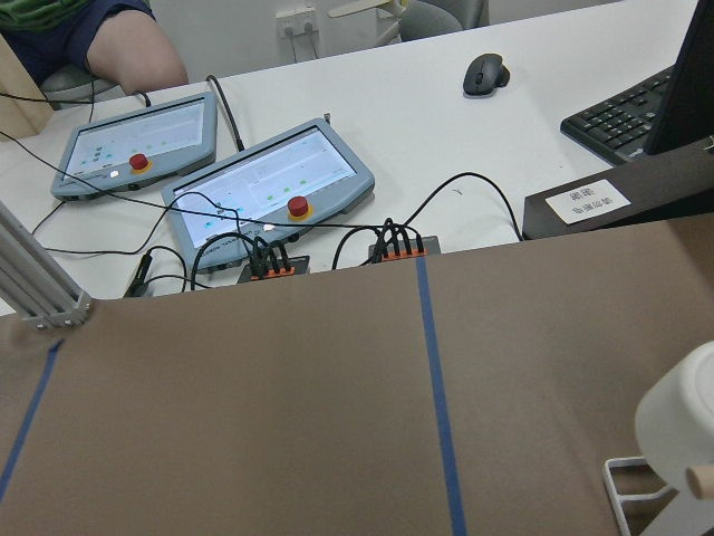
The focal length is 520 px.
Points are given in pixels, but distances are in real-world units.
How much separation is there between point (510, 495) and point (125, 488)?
1.041 ft

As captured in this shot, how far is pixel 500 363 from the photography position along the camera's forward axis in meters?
0.45

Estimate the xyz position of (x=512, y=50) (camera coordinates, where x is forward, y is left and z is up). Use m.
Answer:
(0.978, -0.293, 0.409)

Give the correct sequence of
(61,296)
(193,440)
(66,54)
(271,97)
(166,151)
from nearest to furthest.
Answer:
(193,440) < (61,296) < (166,151) < (271,97) < (66,54)

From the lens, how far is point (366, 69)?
102.9 cm

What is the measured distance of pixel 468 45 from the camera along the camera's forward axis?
1020 mm

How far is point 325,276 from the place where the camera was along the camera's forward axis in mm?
554

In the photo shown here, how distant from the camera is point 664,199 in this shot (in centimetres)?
58.4

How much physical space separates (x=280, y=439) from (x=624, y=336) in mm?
310

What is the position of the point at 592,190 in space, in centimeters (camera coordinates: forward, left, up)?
(61.3, -27.9, 9.0)

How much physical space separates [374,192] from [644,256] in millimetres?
397

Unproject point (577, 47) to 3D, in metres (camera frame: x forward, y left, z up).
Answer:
(0.944, -0.401, 0.401)

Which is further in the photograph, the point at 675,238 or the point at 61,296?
the point at 61,296

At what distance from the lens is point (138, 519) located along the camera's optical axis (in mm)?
420

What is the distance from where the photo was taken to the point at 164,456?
452mm

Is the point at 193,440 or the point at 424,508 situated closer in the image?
the point at 424,508

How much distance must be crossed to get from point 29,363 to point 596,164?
0.76m

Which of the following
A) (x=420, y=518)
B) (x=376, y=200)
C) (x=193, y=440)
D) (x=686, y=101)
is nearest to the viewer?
(x=420, y=518)

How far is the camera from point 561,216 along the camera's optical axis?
0.59 m

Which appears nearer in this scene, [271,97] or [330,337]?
[330,337]

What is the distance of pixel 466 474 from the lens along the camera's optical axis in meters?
0.40

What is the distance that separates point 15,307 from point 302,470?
35.8cm

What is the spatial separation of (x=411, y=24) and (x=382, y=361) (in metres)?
1.29
